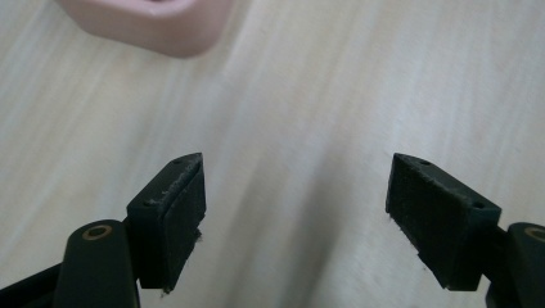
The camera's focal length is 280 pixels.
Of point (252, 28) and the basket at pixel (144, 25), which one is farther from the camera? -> point (252, 28)
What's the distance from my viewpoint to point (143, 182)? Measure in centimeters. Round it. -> around 14 centimeters
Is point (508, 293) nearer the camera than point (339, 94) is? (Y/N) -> Y
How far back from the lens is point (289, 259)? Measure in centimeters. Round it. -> around 13 centimeters
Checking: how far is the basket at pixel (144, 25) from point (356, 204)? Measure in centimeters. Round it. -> around 13 centimeters
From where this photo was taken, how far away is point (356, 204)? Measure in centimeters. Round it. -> around 14 centimeters
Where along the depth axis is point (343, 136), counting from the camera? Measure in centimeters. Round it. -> around 14 centimeters
